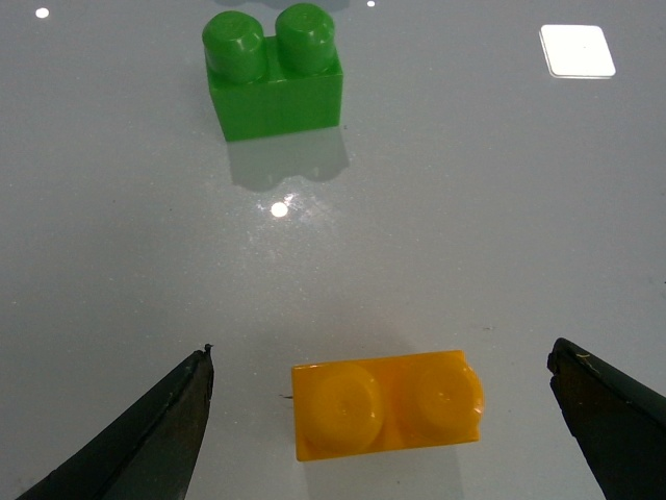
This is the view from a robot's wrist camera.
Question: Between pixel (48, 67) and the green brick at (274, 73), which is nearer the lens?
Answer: The green brick at (274, 73)

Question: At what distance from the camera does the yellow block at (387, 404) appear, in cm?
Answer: 13.4 centimeters

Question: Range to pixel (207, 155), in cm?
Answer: 22.3 centimeters

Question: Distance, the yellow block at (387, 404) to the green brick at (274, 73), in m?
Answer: 0.153 meters

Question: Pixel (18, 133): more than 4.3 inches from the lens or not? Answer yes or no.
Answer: Yes

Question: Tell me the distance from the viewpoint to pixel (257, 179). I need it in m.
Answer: 0.219 meters

